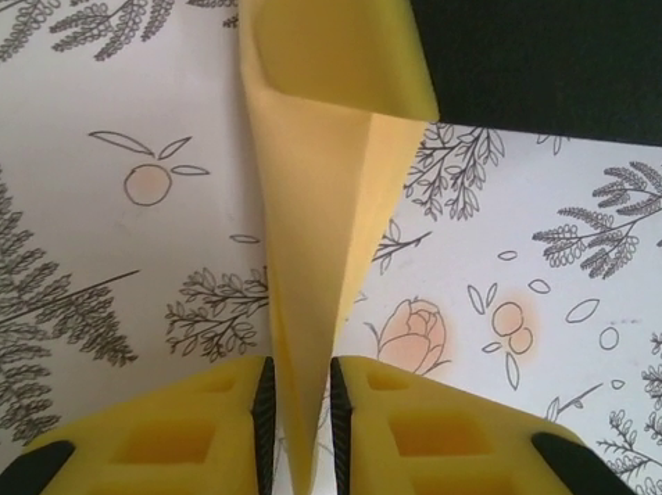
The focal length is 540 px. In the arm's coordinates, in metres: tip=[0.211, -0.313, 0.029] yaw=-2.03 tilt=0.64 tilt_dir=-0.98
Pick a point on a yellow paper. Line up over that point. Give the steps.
Yellow paper: pixel (333, 162)
Spot straight below the gripper: (284, 365)
Error right in the picture ~ 0.010 m
Error up in the picture ~ 0.039 m
Picture right, in the arm's axes = (cos(yaw), sin(yaw)) = (cos(-2.03), sin(-2.03)) = (-0.443, -0.896)
Picture up, in the arm's axes = (-sin(yaw), cos(yaw)) = (0.896, -0.443)
Move = error right * picture right + error up * picture up = 0.010 * (-0.443, -0.896) + 0.039 * (0.896, -0.443) = (0.031, -0.026) m
New position = tip + move = (0.211, -0.313) + (0.031, -0.026) = (0.242, -0.339) m
Distance to move = sqrt(0.031**2 + (-0.026)**2) = 0.040 m
Lined up before the move (within 0.02 m)? 0.040 >= 0.02, so no
